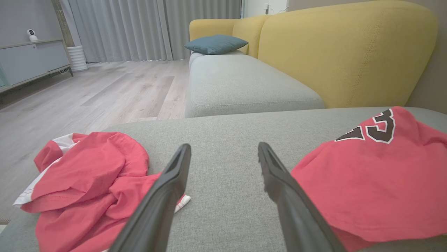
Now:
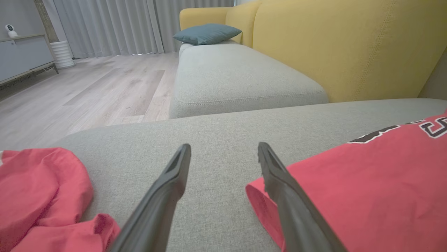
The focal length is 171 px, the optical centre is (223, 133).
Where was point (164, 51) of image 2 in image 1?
[172, 59]
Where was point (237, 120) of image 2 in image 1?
[247, 119]
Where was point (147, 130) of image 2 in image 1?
[176, 124]
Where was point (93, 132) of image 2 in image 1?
[133, 125]
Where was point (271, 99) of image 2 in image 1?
[274, 104]
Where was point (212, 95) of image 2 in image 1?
[224, 100]
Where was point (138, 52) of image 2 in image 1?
[148, 59]
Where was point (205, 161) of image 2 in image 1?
[225, 145]
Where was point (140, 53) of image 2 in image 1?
[150, 60]
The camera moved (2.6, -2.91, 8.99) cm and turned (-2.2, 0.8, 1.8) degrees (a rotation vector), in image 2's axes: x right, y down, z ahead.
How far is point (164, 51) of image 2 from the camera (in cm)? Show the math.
Same point in image 1: (172, 59)
Lens distortion: small
Without the rotation = (172, 59) rotated by (2.2, -0.8, -1.8) degrees = (166, 52)
Disparity in x = 166 - 164 = 2 px, too small to triangulate
Estimated depth ≈ 329.7 cm
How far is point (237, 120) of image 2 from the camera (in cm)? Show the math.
Same point in image 1: (247, 119)
Lens distortion: small
Without the rotation = (247, 119) rotated by (2.2, -0.8, -1.8) degrees = (244, 112)
Disparity in y = 112 - 120 = -8 px, too small to triangulate
Estimated depth ≈ 34.7 cm
